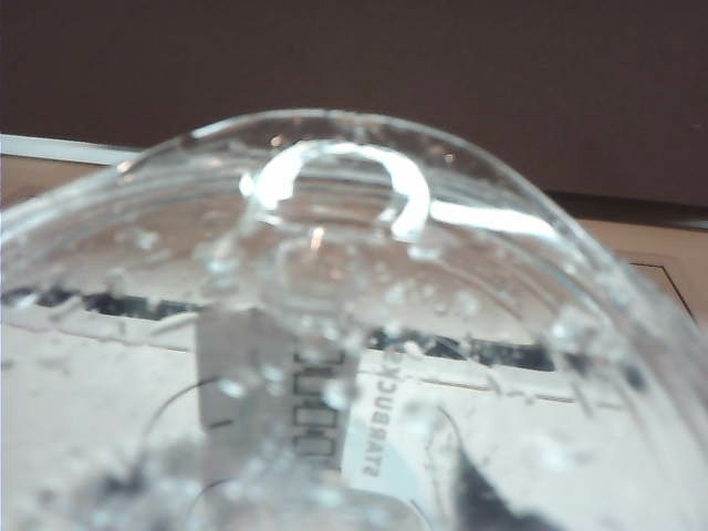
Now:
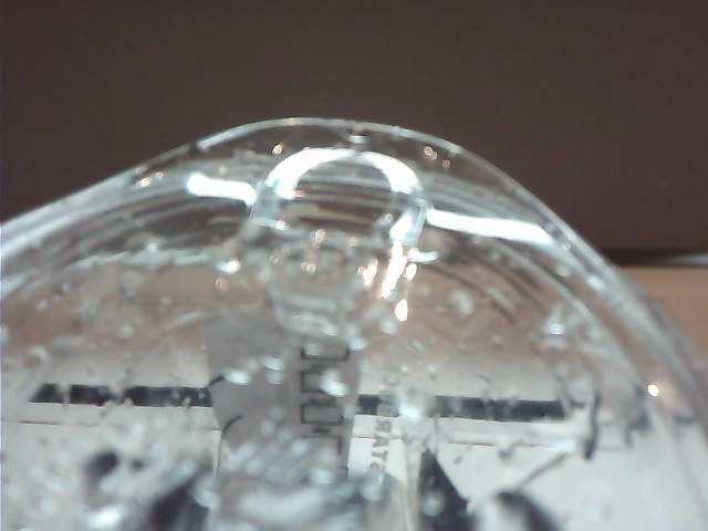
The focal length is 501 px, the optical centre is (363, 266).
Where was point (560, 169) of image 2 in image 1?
[582, 93]
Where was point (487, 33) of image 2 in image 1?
out of view
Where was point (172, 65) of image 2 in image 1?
out of view
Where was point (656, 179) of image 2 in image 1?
[687, 119]
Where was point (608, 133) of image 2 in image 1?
[644, 53]
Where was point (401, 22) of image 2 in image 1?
out of view
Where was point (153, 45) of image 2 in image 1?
out of view
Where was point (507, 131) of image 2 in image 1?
[529, 35]
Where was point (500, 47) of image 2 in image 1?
out of view
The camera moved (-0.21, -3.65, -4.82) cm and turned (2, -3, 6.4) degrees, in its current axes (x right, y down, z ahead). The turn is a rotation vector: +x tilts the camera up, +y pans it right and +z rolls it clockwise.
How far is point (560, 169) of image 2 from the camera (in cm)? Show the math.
Same point in image 1: (582, 93)
Lens distortion: small
With the camera's turn undone = (582, 93) rotated by (-2, 3, -6.4) degrees = (591, 84)
Disparity in y = 84 - 169 = -85 px
Pixels from centre = 84 - 266 = -182 px
Depth = (focal length · move down - pixels from centre · move ahead) / disparity = (501 · (-3.65) - (-182) · (-4.82)) / (-85) = (-1828.65 - 877.24) / (-85) = -2705.89 / (-85) = 31.8 cm
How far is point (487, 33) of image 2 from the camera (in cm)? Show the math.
Same point in image 1: out of view, so can't triangulate
Depth ≈ 27.4 cm
